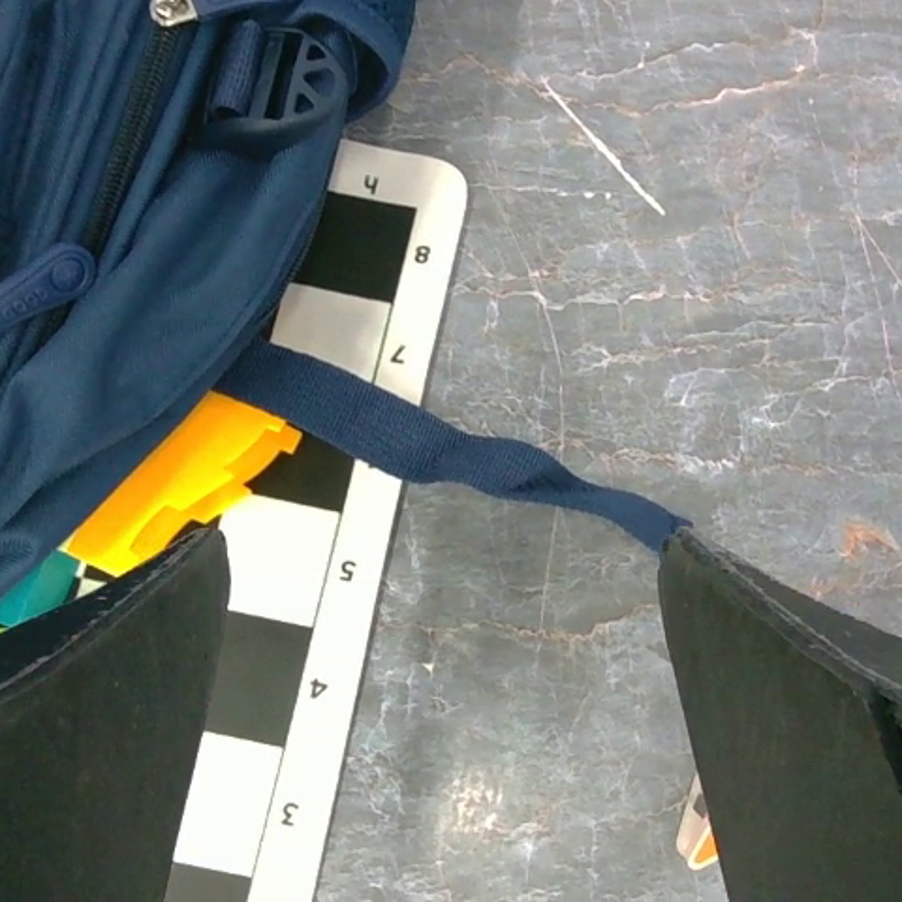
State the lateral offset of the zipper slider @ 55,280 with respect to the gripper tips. left by 90mm
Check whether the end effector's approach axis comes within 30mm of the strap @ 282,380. no
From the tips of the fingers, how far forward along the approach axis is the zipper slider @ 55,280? 67mm
